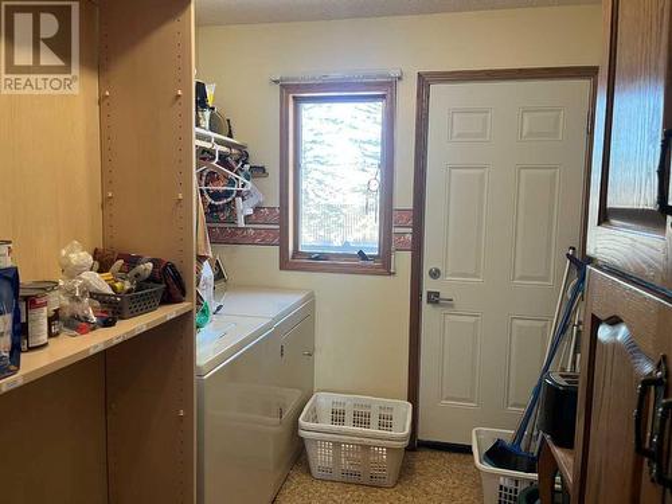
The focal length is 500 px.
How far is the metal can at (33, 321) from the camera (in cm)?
103.7
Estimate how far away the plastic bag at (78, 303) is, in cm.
122.1
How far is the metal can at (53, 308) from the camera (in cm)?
114.9
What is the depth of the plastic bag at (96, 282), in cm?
130.0
